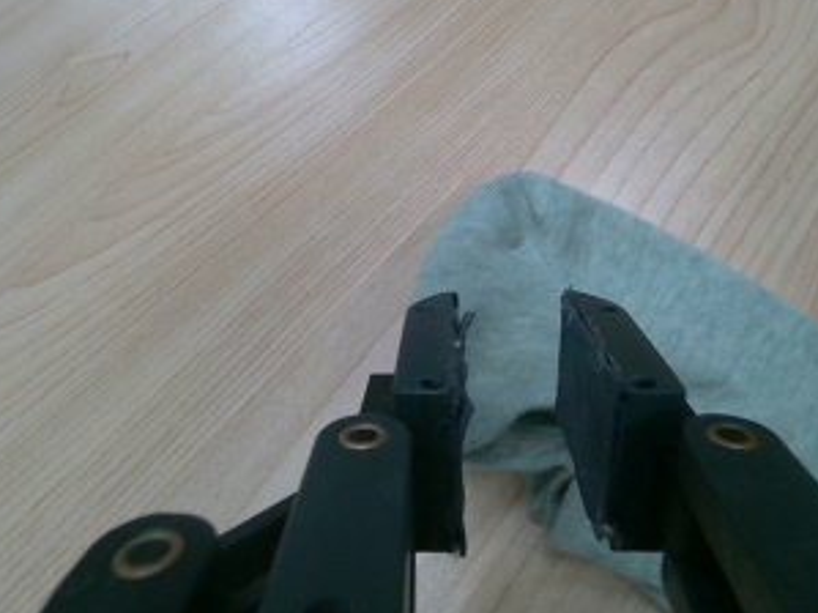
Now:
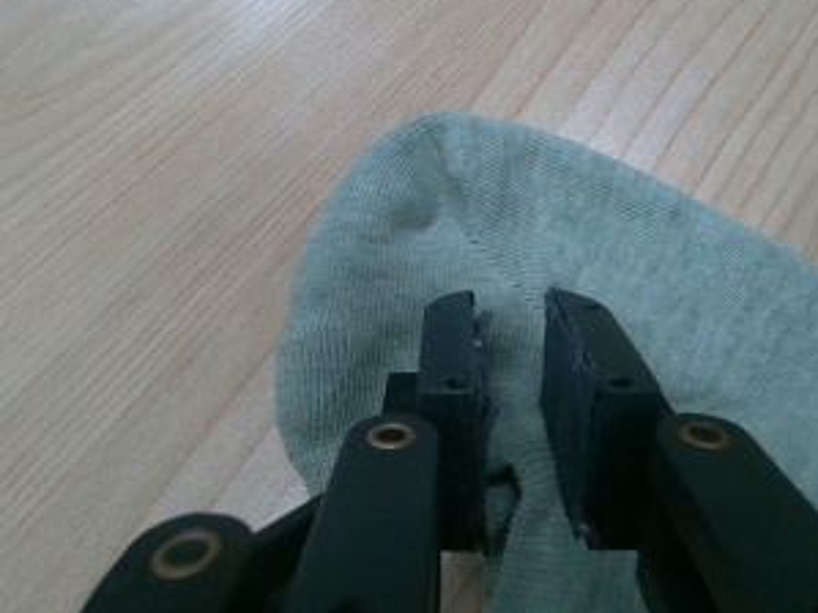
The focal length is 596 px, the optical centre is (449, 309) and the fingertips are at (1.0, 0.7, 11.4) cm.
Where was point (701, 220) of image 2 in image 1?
[714, 265]
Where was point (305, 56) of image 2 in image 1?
[386, 128]
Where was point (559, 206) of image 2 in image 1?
[608, 250]
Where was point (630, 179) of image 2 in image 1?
[661, 235]
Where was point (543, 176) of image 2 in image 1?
[598, 228]
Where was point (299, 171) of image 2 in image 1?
[383, 219]
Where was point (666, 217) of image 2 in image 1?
[687, 262]
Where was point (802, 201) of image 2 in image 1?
[773, 256]
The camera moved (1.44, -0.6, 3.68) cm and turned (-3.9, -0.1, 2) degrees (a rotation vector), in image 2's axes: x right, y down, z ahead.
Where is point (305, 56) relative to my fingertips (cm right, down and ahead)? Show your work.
In image 1: (386, 128)
Lens distortion: small
Without the rotation = (386, 128) rotated by (3.9, 0.1, -2) degrees = (378, 85)
Disparity in x = 378 - 305 = 73 px
Pixels from centre = 378 - 449 = -71 px
Depth = (focal length * move right - pixels from centre * move ahead) / disparity = (596 * 1.44 - (-71) * 3.68) / 73 = (858.24 - (-261.28)) / 73 = 1119.52 / 73 = 15.3 cm
Right of the camera = (x - centre x) * depth / focal length = (305 - 449) * 15.3 / 596 = -3.7 cm
Down from the camera = (y - centre y) * depth / focal length = (56 - 309) * 15.3 / 596 = -6.5 cm
From the fingertips = (right, down, depth) - fingertips = (-3.7, -6.5, 15.3) - (1.0, 0.7, 11.4) = (-4.7, -7.2, 3.9) cm
Would the fingertips close on that exact spot? no
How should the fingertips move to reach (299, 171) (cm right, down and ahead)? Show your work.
In image 1: (383, 219)
Lens distortion: small
Without the rotation = (383, 219) rotated by (3.9, 0.1, -2) degrees = (379, 179)
Disparity in x = 379 - 299 = 80 px
Pixels from centre = 379 - 449 = -70 px
Depth = (focal length * move right - pixels from centre * move ahead) / disparity = (596 * 1.44 - (-70) * 3.68) / 80 = (858.24 - (-257.6)) / 80 = 1115.84 / 80 = 13.9 cm
Right of the camera = (x - centre x) * depth / focal length = (299 - 449) * 13.9 / 596 = -3.5 cm
Down from the camera = (y - centre y) * depth / focal length = (171 - 309) * 13.9 / 596 = -3.2 cm
From the fingertips = (right, down, depth) - fingertips = (-3.5, -3.2, 13.9) - (1.0, 0.7, 11.4) = (-4.5, -3.9, 2.5) cm
Would the fingertips close on that exact spot? no
